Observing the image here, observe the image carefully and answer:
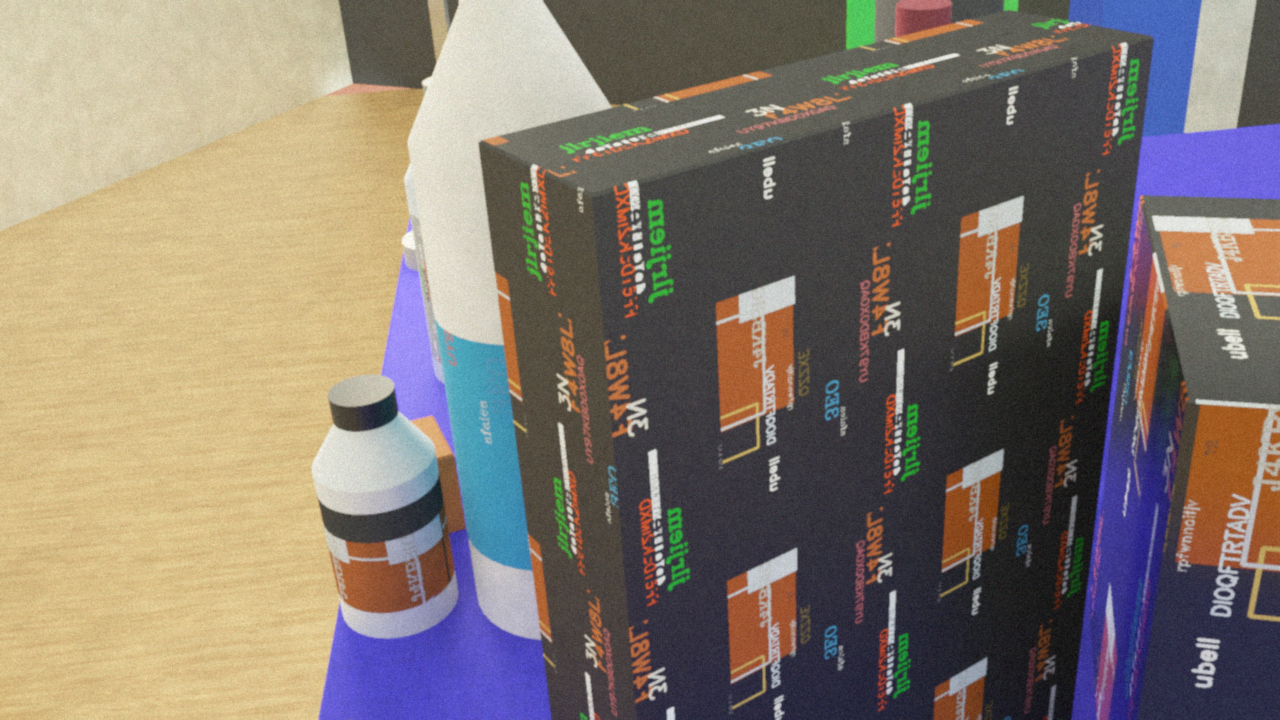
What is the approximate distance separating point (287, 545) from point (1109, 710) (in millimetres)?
2010

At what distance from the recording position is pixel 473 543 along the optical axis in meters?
0.593

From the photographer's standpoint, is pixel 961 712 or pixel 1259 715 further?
pixel 961 712

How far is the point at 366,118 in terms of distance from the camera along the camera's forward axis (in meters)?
4.794

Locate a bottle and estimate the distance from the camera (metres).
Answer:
[383,513], 0.569 metres

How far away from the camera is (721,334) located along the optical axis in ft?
1.052

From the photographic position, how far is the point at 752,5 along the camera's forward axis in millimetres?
4322

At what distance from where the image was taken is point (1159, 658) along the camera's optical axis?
0.394 meters

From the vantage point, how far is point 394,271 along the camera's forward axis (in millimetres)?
3431

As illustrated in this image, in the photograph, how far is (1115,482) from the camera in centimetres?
51.3

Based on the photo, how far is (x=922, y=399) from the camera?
0.375 m

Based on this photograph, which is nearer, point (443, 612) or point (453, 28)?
point (453, 28)

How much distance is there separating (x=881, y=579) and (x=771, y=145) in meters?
0.155

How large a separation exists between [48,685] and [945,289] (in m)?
2.007

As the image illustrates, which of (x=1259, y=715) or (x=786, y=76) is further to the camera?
(x=1259, y=715)

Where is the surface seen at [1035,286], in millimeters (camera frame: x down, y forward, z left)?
(-22, 386, -121)

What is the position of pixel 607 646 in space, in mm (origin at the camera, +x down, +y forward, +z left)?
(81, 356, 9)

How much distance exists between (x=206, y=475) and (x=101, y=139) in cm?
213.5
